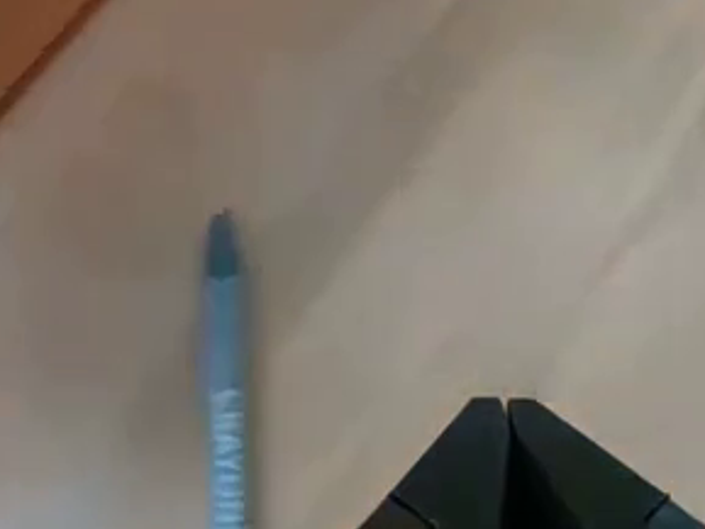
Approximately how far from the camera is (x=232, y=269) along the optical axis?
179 millimetres

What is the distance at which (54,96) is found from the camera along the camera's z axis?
18.5 cm

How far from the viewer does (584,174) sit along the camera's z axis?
0.18 m

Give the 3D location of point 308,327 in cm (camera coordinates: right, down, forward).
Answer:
(-0.9, 1.4, 17.9)

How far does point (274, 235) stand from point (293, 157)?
0.02 m

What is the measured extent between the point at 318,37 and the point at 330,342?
0.231 ft

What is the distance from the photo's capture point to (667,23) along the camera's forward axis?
7.42 inches

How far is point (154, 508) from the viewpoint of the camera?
0.571 ft

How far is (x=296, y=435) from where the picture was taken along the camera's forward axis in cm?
17.6

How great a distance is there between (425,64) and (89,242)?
0.09 m

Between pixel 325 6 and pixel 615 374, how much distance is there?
10.9 cm

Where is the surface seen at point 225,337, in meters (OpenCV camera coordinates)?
(-0.027, 0.016, 0.177)

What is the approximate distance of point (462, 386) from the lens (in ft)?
0.58

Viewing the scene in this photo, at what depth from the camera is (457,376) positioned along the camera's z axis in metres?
0.18

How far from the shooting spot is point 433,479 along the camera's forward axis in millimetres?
77

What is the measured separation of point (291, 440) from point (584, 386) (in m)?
0.07

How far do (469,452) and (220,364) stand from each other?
0.333 feet

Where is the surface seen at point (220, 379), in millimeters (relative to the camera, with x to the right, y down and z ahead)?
(-28, 25, 177)
